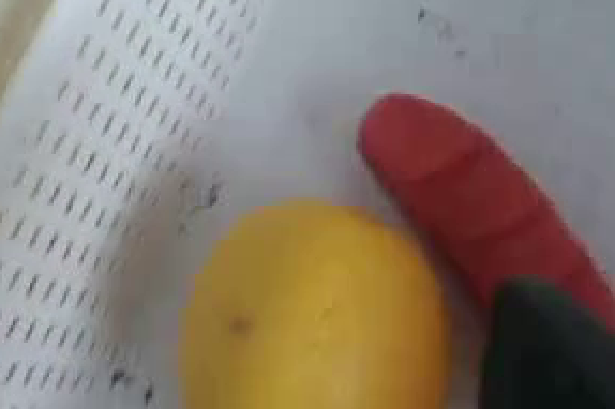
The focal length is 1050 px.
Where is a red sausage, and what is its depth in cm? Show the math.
Pixel: (455, 183)
Edges: (453, 261), (543, 191)
Span in the image = sqrt((543 - 453)**2 + (261 - 191)**2) = 114 px
True span ~ 2.7 cm
Depth = focal length * true span / span in the image = 1050 * 2.7 / 114 = 24.9 cm
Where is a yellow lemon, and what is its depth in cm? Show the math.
Pixel: (311, 360)
Edges: (186, 400), (436, 283)
Span in the image = sqrt((436 - 186)**2 + (400 - 283)**2) = 276 px
True span ~ 5.7 cm
Depth = focal length * true span / span in the image = 1050 * 5.7 / 276 = 21.7 cm
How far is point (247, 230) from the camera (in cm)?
22.6
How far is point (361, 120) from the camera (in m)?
0.26
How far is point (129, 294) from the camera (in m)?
0.27
